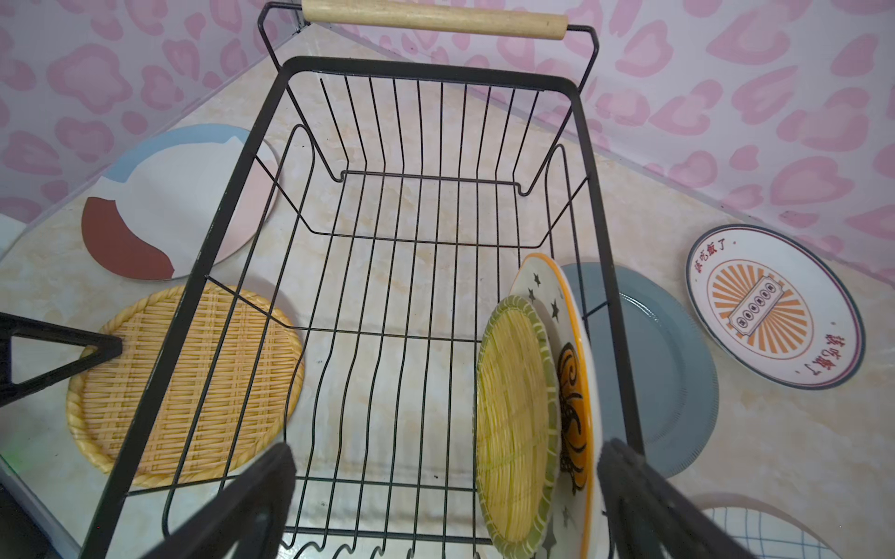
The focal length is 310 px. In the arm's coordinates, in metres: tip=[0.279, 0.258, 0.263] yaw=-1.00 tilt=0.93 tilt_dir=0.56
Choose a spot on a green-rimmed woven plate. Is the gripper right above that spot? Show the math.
Green-rimmed woven plate: at (515, 411)
Spot straight below the gripper: (438, 451)
Error right in the image ≈ 0.051 m
Error up in the image ≈ 0.023 m
Image right, in the arm's axes = (cos(yaw), sin(yaw)) = (cos(-1.00), sin(-1.00)) = (0.540, -0.841)
Image up, in the arm's axes = (-sin(yaw), cos(yaw)) = (0.841, 0.540)
Move = error right · image right + error up · image up = 0.051 · (0.540, -0.841) + 0.023 · (0.841, 0.540) = (0.047, -0.030) m
Target = tip + move = (0.279, 0.258) + (0.047, -0.030) = (0.326, 0.228) m
Distance to move = √(0.047² + (-0.030)²) = 0.056 m
Lined up (within 0.02 m)? 0.056 ≥ 0.02, so no
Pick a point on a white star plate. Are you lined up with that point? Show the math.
White star plate: at (574, 387)
Spot straight below the gripper: (438, 451)
Error right in the image ≈ 0.064 m
Error up in the image ≈ 0.028 m
Image right, in the arm's axes = (cos(yaw), sin(yaw)) = (cos(-1.00), sin(-1.00)) = (0.540, -0.841)
Image up, in the arm's axes = (-sin(yaw), cos(yaw)) = (0.841, 0.540)
Move = error right · image right + error up · image up = 0.064 · (0.540, -0.841) + 0.028 · (0.841, 0.540) = (0.058, -0.039) m
Target = tip + move = (0.279, 0.258) + (0.058, -0.039) = (0.337, 0.219) m
Distance to move = √(0.058² + (-0.039)²) = 0.070 m
Lined up (within 0.02 m)? 0.070 ≥ 0.02, so no
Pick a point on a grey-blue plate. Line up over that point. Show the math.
Grey-blue plate: at (663, 368)
Spot straight below the gripper: (438, 451)
Error right in the image ≈ 0.255 m
Error up in the image ≈ 0.077 m
Image right, in the arm's axes = (cos(yaw), sin(yaw)) = (cos(-1.00), sin(-1.00)) = (0.540, -0.841)
Image up, in the arm's axes = (-sin(yaw), cos(yaw)) = (0.841, 0.540)
Move = error right · image right + error up · image up = 0.255 · (0.540, -0.841) + 0.077 · (0.841, 0.540) = (0.202, -0.173) m
Target = tip + move = (0.279, 0.258) + (0.202, -0.173) = (0.481, 0.085) m
Distance to move = √(0.202² + (-0.173)²) = 0.266 m
Lined up before moving (within 0.02 m)? 0.266 ≥ 0.02, so no
